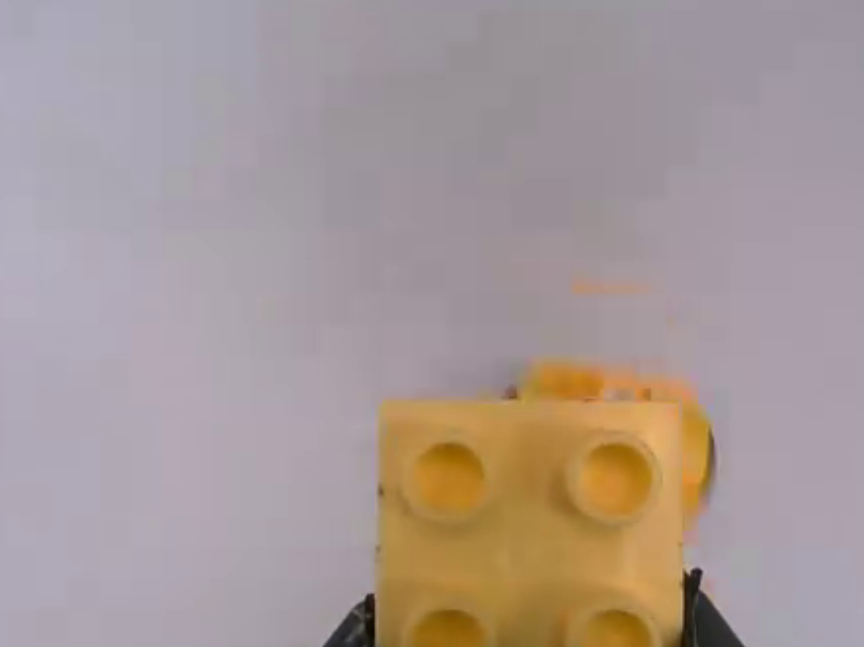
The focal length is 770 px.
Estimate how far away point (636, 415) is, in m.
0.087
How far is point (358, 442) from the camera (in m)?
0.242
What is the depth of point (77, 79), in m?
0.266
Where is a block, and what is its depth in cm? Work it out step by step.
Position in the image: (531, 549)
Edges: (377, 598), (681, 598)
Apparent span = 681 - 377 = 304 px
Physical span ≈ 3.3 cm
Depth = focal length * physical span / apparent span = 770 * 3.3 / 304 = 8.4 cm
